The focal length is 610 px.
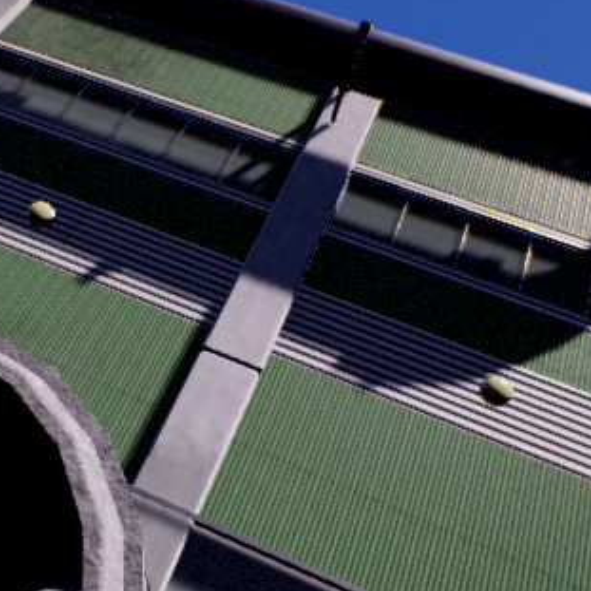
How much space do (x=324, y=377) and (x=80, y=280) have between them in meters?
4.27

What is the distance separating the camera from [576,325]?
11.2 metres

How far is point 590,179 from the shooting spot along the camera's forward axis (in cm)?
1347

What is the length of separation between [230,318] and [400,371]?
9.16 feet

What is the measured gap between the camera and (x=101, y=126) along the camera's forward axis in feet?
39.8

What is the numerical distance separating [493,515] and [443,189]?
6274 mm

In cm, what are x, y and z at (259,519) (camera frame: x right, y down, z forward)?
(-51, 310, 806)

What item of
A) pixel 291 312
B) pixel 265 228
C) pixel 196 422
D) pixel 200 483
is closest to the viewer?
pixel 200 483

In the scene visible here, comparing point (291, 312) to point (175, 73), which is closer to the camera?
point (291, 312)

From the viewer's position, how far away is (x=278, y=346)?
9.78 meters

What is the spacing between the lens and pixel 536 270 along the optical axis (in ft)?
39.3

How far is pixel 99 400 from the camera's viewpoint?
8.59m

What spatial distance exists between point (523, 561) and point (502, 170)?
7596mm

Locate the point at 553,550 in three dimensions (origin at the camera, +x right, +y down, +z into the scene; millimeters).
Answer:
(3481, 3562, 8746)

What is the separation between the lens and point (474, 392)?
10.0 metres

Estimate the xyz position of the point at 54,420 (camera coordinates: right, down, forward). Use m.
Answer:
(-0.76, 0.39, 1.78)

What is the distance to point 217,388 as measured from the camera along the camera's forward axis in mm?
8880

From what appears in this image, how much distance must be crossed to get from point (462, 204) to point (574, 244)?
6.78 feet

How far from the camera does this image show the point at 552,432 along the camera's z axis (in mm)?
9875

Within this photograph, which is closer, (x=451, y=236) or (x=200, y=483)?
(x=200, y=483)

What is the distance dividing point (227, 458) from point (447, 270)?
5.30 metres

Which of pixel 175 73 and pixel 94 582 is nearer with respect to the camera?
pixel 94 582

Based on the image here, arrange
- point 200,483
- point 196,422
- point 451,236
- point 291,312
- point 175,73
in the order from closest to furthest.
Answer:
point 200,483 < point 196,422 < point 291,312 < point 451,236 < point 175,73
